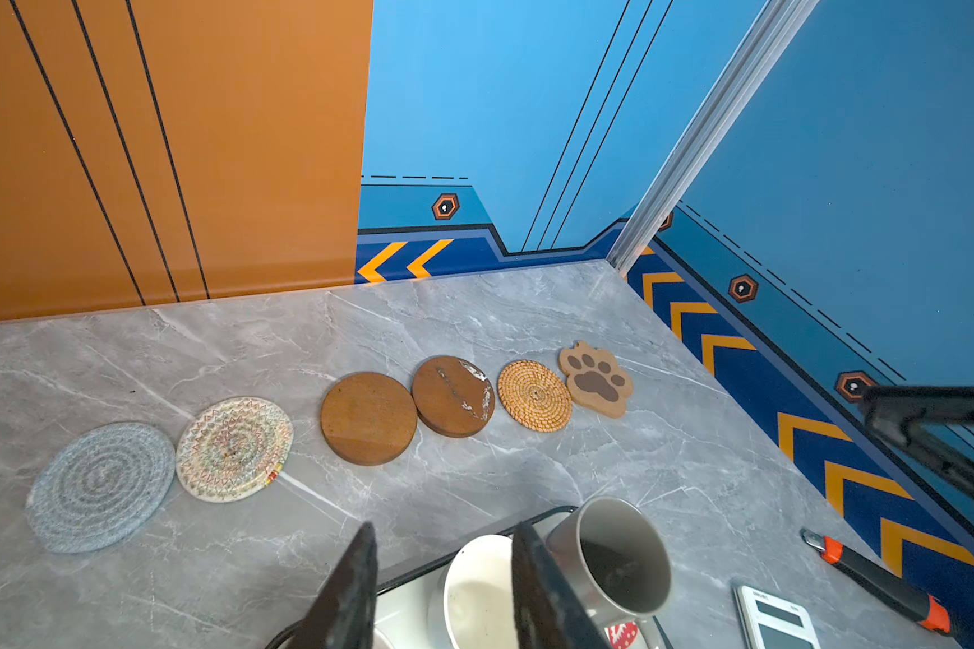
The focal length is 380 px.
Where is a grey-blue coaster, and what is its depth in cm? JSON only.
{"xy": [102, 484], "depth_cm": 33.7}
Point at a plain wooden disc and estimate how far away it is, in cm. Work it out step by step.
Pixel: (367, 409)
Edge pixels: (321, 419), (416, 419)
Apparent size = 416 - 321 = 95 px
Physical size: about 10.7 cm
Distance from the camera = focal length * physical size / apparent size = 380 * 10.7 / 95 = 42.8 cm
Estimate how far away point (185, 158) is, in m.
0.399
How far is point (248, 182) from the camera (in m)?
0.440
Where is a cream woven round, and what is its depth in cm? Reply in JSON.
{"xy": [532, 390], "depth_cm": 52.4}
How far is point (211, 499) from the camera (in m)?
0.349
